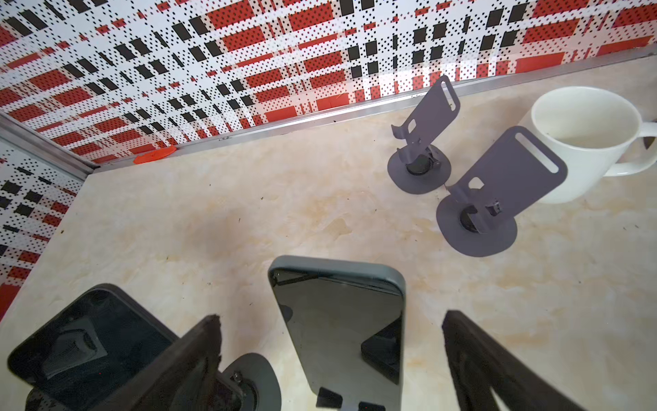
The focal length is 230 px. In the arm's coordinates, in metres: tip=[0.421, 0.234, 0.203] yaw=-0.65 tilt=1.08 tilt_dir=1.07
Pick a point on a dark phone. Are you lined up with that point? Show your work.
Dark phone: pixel (338, 320)
Spot straight below the gripper: (351, 340)
Gap right in the image ≈ -0.004 m
Gap up in the image ≈ 0.009 m
Image right, in the arm's axes = (cos(yaw), sin(yaw)) = (cos(-0.65), sin(-0.65)) = (0.796, -0.605)
Image up, in the arm's axes = (-sin(yaw), cos(yaw)) = (0.605, 0.796)
Move = gap right × image right + gap up × image up = -0.004 × (0.796, -0.605) + 0.009 × (0.605, 0.796) = (0.002, 0.010) m
Target = tip + move = (0.421, 0.234) + (0.002, 0.010) = (0.423, 0.244) m
Length of the move = √(0.002² + 0.010²) = 0.010 m
Lined up (within 0.02 m)? 0.010 < 0.02, so yes
